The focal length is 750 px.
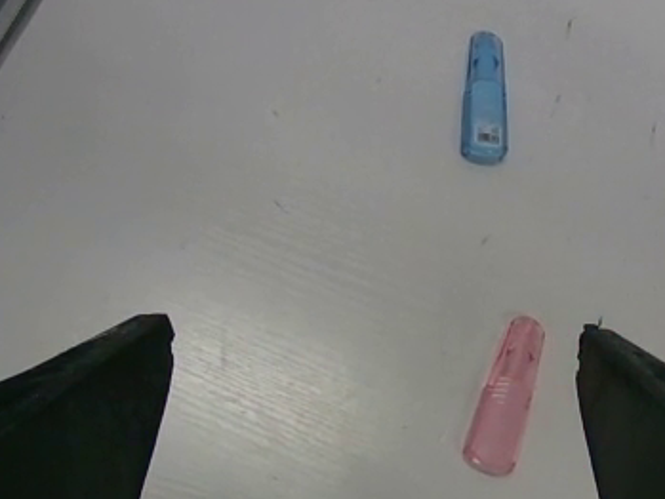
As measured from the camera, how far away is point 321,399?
389 millimetres

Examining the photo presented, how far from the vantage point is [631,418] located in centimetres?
10.9

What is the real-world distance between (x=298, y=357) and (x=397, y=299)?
6.2 centimetres

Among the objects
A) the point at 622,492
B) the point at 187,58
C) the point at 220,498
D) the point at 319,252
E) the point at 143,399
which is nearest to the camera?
the point at 622,492

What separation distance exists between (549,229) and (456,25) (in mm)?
141

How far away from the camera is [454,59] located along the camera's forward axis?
452 millimetres

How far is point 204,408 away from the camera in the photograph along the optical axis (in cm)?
38.4

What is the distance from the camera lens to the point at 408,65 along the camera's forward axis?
0.449 metres

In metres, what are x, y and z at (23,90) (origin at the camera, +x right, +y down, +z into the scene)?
(-0.170, -0.088, 0.429)

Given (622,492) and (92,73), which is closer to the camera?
(622,492)

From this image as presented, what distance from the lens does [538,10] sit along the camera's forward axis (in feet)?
1.534

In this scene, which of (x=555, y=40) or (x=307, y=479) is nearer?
(x=307, y=479)

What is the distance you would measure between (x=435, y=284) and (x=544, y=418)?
93 millimetres

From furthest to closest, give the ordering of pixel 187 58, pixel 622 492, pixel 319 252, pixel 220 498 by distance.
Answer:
pixel 187 58, pixel 319 252, pixel 220 498, pixel 622 492

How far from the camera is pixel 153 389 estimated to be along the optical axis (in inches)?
5.66

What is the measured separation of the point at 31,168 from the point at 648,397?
0.381 m

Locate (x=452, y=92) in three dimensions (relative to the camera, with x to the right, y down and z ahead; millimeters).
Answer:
(72, -94, 446)

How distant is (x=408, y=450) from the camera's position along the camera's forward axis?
1.260ft

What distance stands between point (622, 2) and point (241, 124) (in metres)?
0.260

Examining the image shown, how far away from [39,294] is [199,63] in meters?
0.156

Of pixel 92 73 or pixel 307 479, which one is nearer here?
pixel 307 479

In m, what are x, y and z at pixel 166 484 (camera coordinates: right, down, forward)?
(-0.080, 0.115, 0.373)

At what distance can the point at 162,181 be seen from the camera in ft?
1.373
